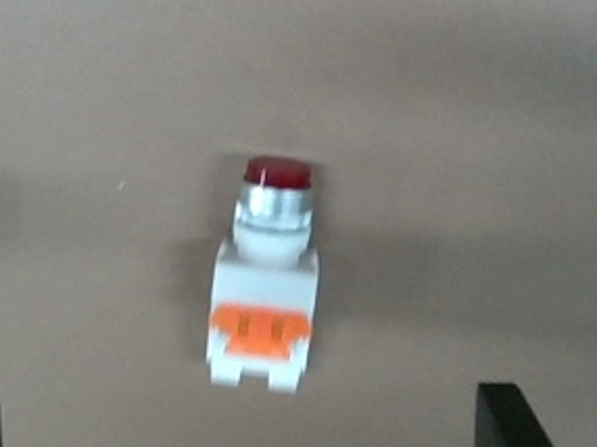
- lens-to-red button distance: 29.0 cm.
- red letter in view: NO.
